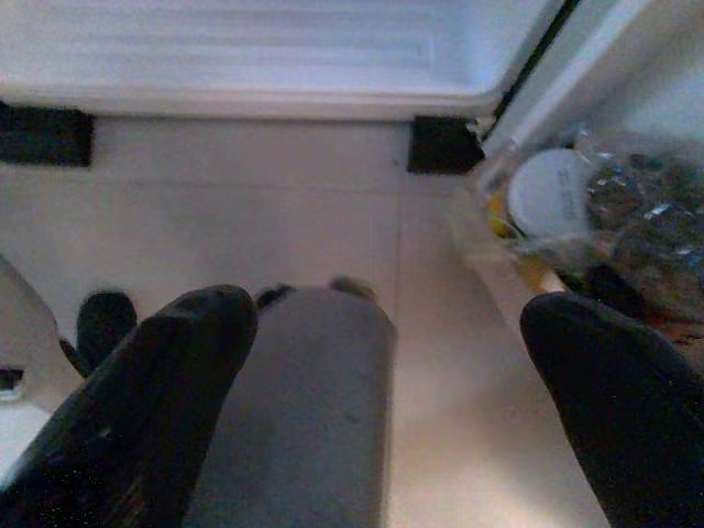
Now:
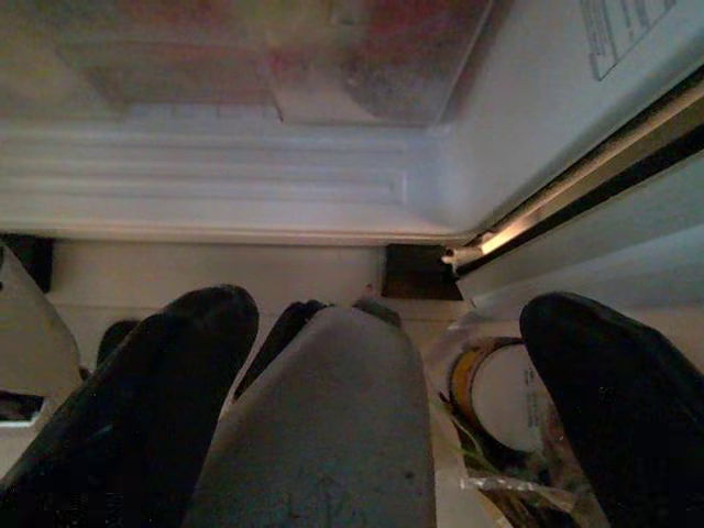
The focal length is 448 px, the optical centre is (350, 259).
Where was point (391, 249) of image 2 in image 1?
[416, 124]
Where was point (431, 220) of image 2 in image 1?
[456, 80]
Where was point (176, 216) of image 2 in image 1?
[214, 74]
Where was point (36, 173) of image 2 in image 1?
[83, 34]
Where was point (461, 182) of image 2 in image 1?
[485, 39]
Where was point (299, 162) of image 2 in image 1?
[332, 22]
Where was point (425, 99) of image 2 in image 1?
out of view
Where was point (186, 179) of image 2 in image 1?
[224, 40]
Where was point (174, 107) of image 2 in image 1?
out of view
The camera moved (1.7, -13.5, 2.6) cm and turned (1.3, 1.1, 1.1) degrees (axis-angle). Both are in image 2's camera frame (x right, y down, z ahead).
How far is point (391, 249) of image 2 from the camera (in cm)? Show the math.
In image 1: (416, 124)
Lens distortion: small
With the camera's turn undone = (416, 124) rotated by (-1.3, -1.1, -1.1) degrees = (404, 134)
Shift in y = 134 − 249 = -115 px
Pixels from centre = 134 − 259 = -125 px
Depth = (focal length × move down − pixels from centre × move ahead) ÷ shift = (448 × (-13.5) − (-125) × 2.6) ÷ (-115) = (-6048 − (-325)) ÷ (-115) = -5723 ÷ (-115) = 49.8 cm
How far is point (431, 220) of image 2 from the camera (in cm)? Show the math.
In image 1: (456, 80)
Lens distortion: small
With the camera's turn undone = (456, 80) rotated by (-1.3, -1.1, -1.1) degrees = (443, 91)
Shift in y = 91 − 220 = -129 px
Pixels from centre = 91 − 259 = -168 px
Depth = (focal length × move down − pixels from centre × move ahead) ÷ shift = (448 × (-13.5) − (-168) × 2.6) ÷ (-129) = (-6048 − (-436.8)) ÷ (-129) = -5611.2 ÷ (-129) = 43.5 cm
